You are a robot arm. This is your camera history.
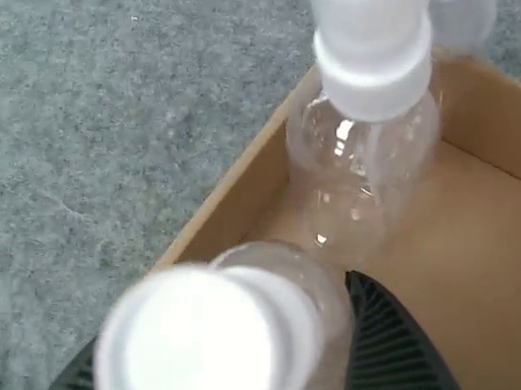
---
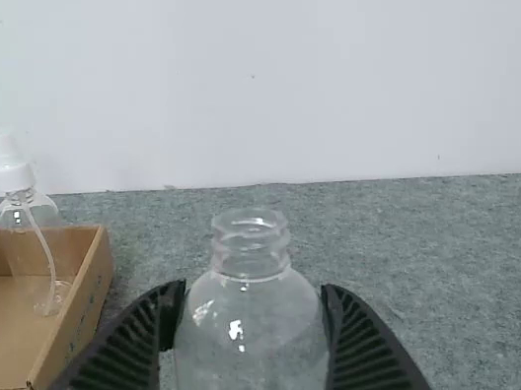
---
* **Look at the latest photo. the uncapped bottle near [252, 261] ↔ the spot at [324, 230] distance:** 33 centimetres
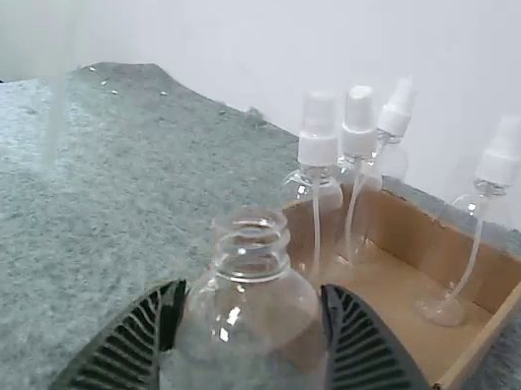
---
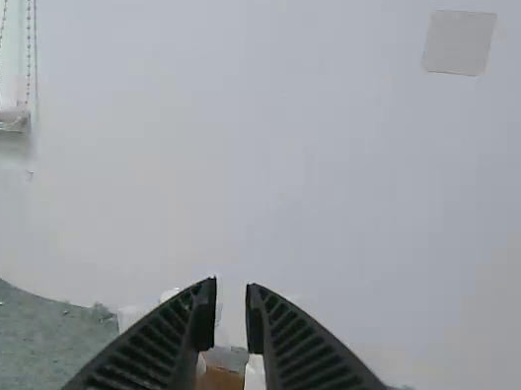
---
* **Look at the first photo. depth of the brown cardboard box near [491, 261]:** 23 centimetres
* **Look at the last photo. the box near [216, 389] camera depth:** 39 centimetres
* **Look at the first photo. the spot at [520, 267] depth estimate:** 22 centimetres
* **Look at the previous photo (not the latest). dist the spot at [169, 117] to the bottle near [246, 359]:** 48 centimetres
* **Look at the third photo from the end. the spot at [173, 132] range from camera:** 48 centimetres
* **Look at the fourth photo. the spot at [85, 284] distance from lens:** 61 centimetres
